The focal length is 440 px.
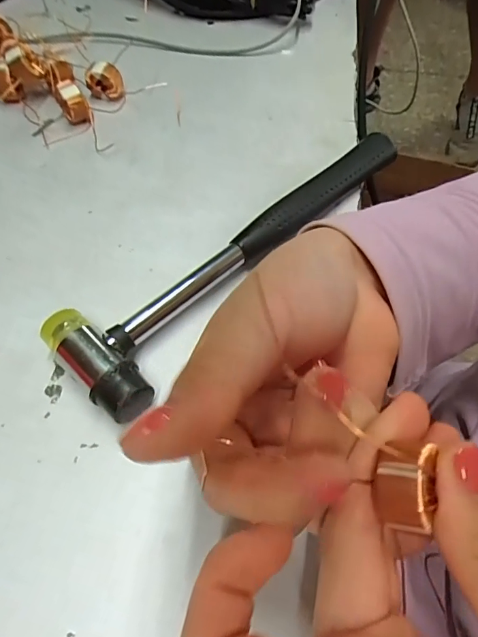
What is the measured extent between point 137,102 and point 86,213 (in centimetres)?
11.2

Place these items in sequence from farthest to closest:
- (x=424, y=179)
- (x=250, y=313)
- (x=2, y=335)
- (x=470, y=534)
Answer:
(x=424, y=179)
(x=2, y=335)
(x=250, y=313)
(x=470, y=534)

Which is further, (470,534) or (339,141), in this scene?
(339,141)

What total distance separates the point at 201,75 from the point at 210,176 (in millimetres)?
110

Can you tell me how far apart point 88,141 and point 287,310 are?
0.241m

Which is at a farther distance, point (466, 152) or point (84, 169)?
point (466, 152)

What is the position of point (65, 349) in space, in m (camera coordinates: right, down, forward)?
(-0.079, 0.014, 0.201)

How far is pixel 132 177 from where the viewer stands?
289mm

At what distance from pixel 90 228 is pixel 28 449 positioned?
132 mm

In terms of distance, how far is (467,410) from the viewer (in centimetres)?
29.4

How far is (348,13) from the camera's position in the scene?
40.6cm

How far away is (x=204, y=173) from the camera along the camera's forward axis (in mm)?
289

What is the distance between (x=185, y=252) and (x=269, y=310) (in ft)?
0.447

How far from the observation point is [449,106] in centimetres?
148.8

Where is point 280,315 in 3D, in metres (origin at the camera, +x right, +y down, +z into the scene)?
(0.012, -0.001, 0.131)

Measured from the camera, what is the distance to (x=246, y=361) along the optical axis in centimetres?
11.7

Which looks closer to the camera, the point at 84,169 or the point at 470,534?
the point at 470,534

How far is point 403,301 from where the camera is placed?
17.4 cm

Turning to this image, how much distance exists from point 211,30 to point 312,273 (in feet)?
1.101

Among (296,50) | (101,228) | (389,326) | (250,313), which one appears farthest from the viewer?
(296,50)

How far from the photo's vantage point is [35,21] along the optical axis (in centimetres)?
34.1

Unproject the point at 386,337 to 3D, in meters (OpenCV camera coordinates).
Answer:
(0.056, 0.007, 0.166)

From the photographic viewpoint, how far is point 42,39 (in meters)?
0.347
